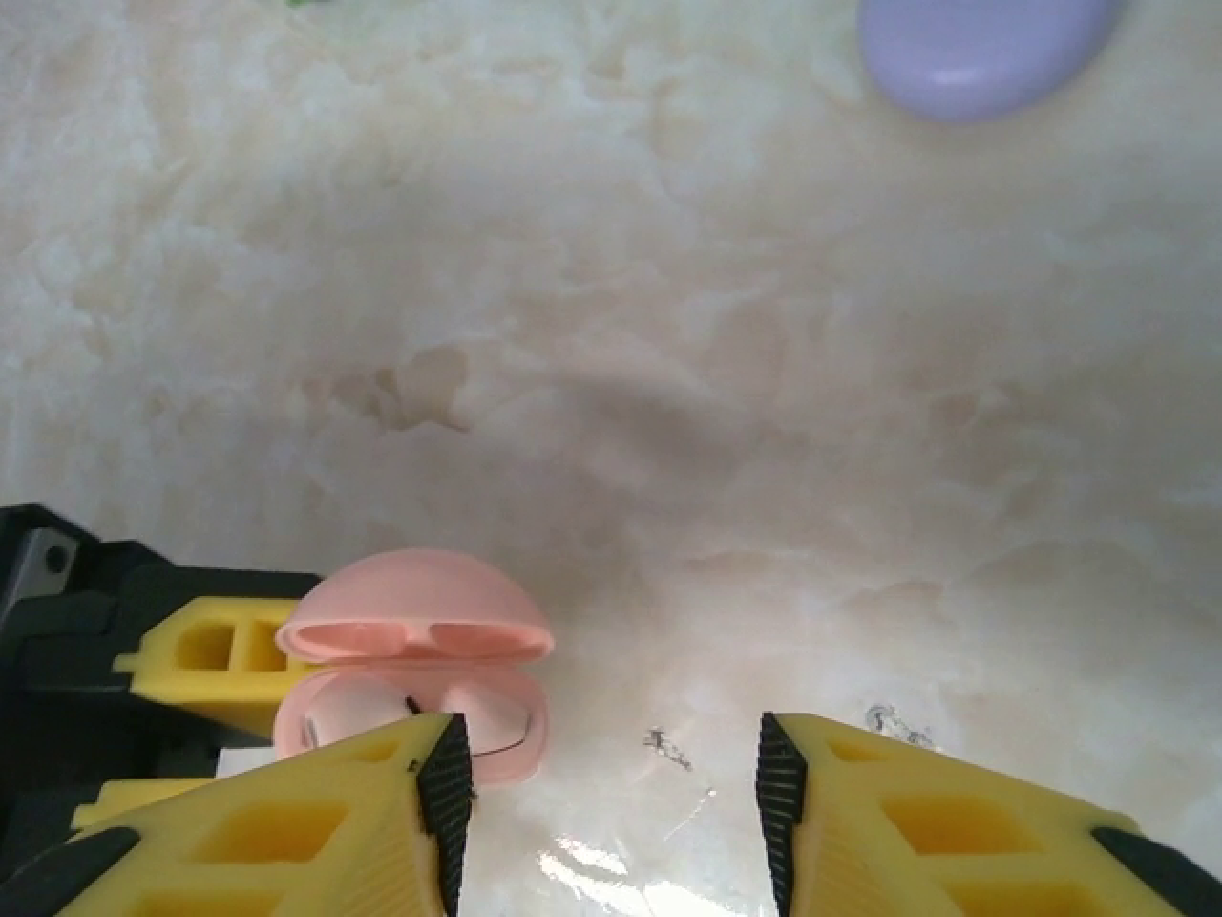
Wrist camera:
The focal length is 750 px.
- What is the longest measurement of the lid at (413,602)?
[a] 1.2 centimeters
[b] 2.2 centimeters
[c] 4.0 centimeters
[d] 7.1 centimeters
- c
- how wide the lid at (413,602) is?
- 1.9 centimeters
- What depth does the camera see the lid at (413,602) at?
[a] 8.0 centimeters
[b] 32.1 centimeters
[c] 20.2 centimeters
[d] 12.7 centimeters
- d
